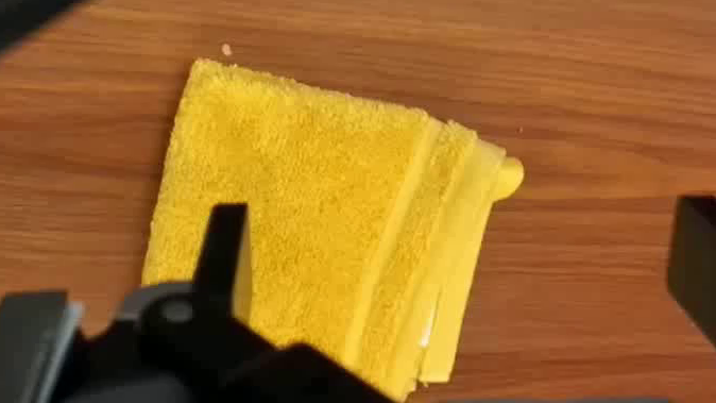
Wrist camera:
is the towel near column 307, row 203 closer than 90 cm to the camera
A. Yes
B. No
A
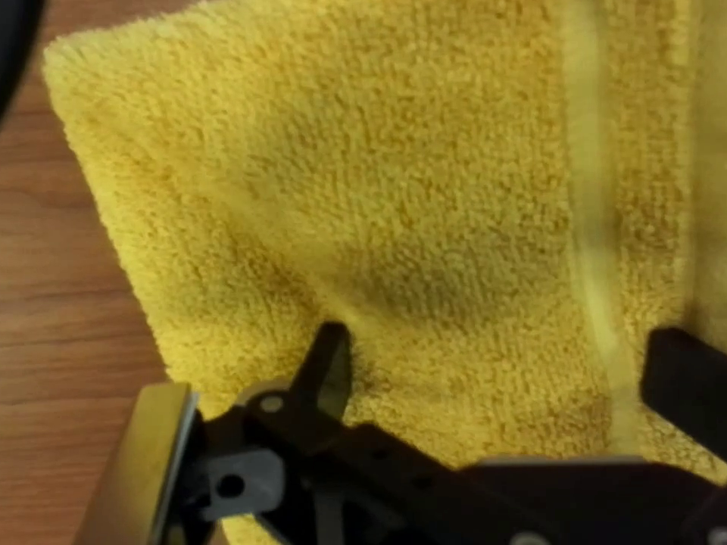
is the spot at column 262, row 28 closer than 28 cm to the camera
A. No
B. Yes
B
